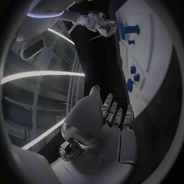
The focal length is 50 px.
Q1. So how far away from us is the point at x=67, y=55 in this picture?
[A] 2.48 m
[B] 1.47 m
[C] 4.16 m
[D] 0.88 m
A1. A

Q2. Tell me how far into the scene the point at x=129, y=86 sits, measured from the camera.
[A] 0.07 m
[B] 0.12 m
[C] 0.43 m
[D] 0.23 m
A2. D

Q3. In terms of depth, which comes first from the camera: the point at x=97, y=58 or the point at x=134, y=78?
[A] the point at x=134, y=78
[B] the point at x=97, y=58
A3. A

Q4. What's the depth of the point at x=74, y=37 in this frame?
[A] 2.48 m
[B] 5.42 m
[C] 0.52 m
[D] 1.13 m
A4. D

Q5. Which is at less depth: the point at x=56, y=87 or the point at x=77, y=47?
[A] the point at x=77, y=47
[B] the point at x=56, y=87
A5. A

Q6. Could you work out the distance between the point at x=129, y=86 and the point at x=77, y=47?
[A] 1.67 m
[B] 3.47 m
A6. A

Q7. What distance separates the point at x=97, y=58 from the point at x=67, y=55?
[A] 2.14 m
[B] 1.39 m
A7. A

Q8. I need the actual distance from the point at x=56, y=87 to the point at x=74, y=37, not the on-screen one.
[A] 0.96 m
[B] 1.82 m
[C] 3.43 m
[D] 6.47 m
A8. B

